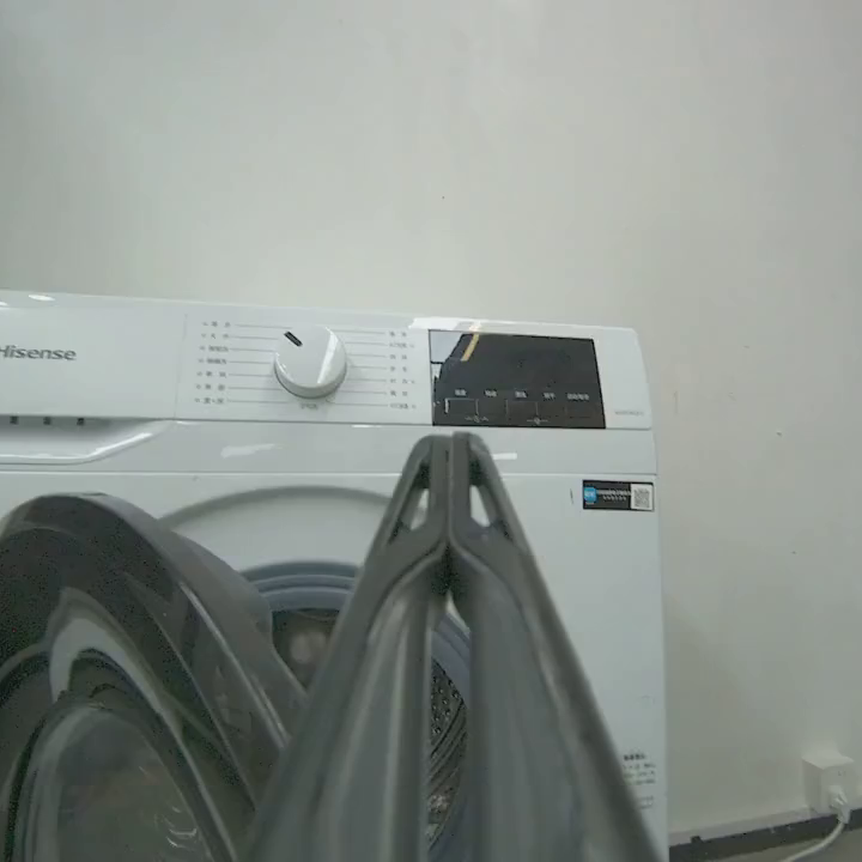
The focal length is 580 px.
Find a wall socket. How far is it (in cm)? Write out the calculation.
Pixel: (829, 764)
Opposite edges: (830, 750), (830, 813)
Span in the image = 813 - 750 = 63 px
Actual span: about 11.4 cm
Depth = focal length * actual span / span in the image = 580 * 11.4 / 63 = 105.0 cm
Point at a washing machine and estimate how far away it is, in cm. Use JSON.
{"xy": [141, 450], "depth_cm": 44.1}
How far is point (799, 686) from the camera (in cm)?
110.9
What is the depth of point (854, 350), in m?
1.190
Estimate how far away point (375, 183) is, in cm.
105.6
